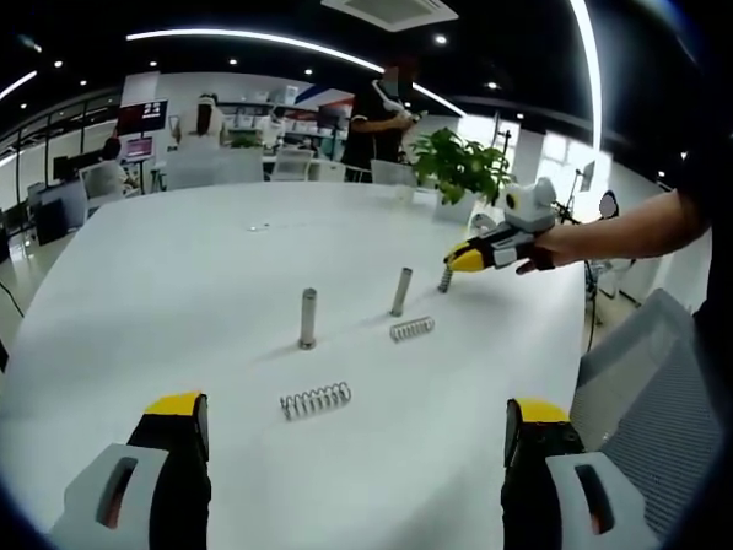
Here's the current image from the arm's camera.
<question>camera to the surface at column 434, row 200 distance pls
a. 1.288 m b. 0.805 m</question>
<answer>a</answer>
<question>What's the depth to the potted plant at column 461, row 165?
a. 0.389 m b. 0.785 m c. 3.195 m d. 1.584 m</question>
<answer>b</answer>
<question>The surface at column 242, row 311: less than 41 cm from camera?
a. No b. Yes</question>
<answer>b</answer>
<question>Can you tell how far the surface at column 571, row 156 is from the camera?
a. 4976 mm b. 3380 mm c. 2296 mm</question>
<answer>b</answer>
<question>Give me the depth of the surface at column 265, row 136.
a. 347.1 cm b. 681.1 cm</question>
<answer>a</answer>
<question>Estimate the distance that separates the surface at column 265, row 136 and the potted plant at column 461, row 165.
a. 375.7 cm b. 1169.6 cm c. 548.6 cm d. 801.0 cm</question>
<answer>a</answer>
